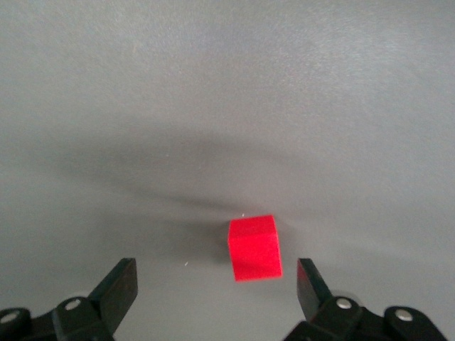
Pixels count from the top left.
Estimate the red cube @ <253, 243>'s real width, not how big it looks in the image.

34 mm

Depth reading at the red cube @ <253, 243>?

189 mm

